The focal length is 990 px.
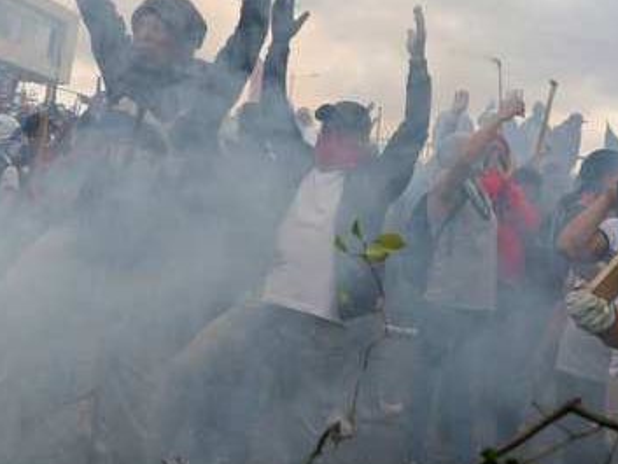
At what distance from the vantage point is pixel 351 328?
7704 mm

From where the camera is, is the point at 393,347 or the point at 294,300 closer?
the point at 294,300

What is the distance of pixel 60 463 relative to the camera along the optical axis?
3158 mm

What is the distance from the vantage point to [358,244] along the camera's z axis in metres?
4.47

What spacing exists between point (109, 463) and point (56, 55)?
46494 millimetres

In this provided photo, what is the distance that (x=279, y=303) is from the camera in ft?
14.3

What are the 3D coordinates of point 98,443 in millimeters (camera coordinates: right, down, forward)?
(-676, 679, 3213)

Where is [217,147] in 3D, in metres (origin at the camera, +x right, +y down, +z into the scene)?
(-0.37, -0.34, 3.98)

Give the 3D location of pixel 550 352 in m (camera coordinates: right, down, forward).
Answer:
(1.33, 0.66, 5.57)

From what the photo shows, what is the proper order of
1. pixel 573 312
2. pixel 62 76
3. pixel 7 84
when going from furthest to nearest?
pixel 62 76
pixel 7 84
pixel 573 312

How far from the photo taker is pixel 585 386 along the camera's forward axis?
4723 millimetres

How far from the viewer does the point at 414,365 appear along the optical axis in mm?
5658

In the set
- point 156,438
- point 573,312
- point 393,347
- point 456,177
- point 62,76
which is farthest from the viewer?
point 62,76

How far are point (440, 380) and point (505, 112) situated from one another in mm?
1653

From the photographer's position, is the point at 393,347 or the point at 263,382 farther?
the point at 393,347

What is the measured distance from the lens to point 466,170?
5309 millimetres

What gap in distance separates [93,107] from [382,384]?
4520 mm

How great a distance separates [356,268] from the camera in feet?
14.4

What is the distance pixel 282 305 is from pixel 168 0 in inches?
56.3

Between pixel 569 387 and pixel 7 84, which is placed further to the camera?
pixel 7 84

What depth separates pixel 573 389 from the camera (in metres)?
4.76

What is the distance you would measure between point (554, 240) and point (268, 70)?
114 inches

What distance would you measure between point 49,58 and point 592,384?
4544 centimetres
